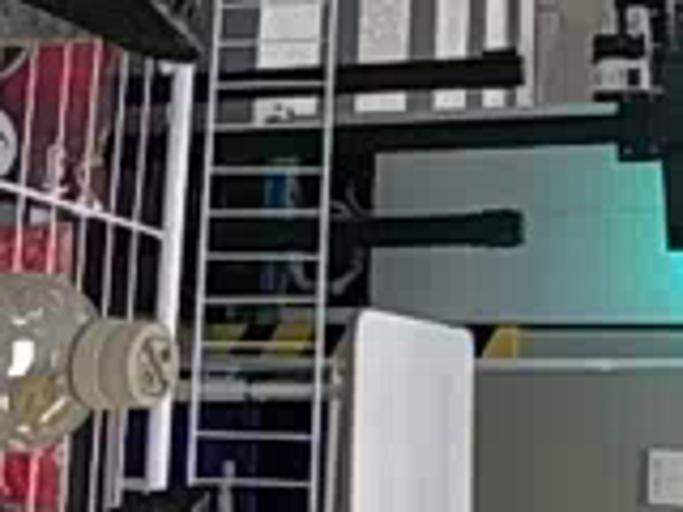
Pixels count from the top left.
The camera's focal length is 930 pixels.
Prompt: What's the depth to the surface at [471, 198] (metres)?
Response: around 2.366 m

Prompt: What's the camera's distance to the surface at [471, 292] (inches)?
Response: around 90.2 in

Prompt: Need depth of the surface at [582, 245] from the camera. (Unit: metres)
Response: around 2.206 m

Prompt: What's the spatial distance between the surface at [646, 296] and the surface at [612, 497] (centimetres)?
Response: around 47.7 cm

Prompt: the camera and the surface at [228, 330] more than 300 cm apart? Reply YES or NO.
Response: NO

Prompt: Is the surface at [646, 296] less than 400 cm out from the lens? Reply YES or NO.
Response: YES

